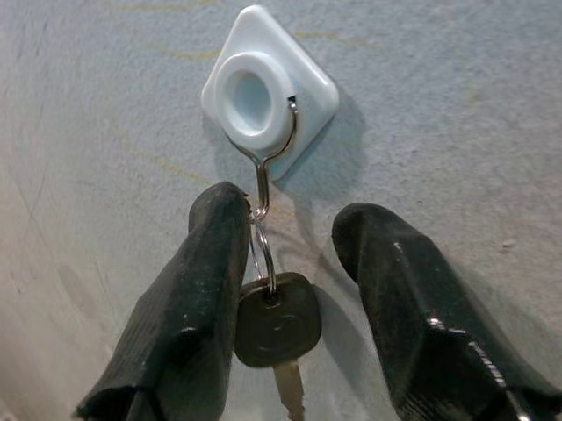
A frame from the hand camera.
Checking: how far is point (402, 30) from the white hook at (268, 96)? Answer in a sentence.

The vector from point (402, 30) to the white hook at (268, 96) has a length of 0.042 m.

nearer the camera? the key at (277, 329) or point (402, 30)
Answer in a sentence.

Comparing the key at (277, 329) and point (402, 30), the smaller distance from the camera belongs to point (402, 30).

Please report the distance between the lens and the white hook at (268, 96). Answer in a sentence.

The white hook at (268, 96) is at a depth of 0.109 m.

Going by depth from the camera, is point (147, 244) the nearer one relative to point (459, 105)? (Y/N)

N

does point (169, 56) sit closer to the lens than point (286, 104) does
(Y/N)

N

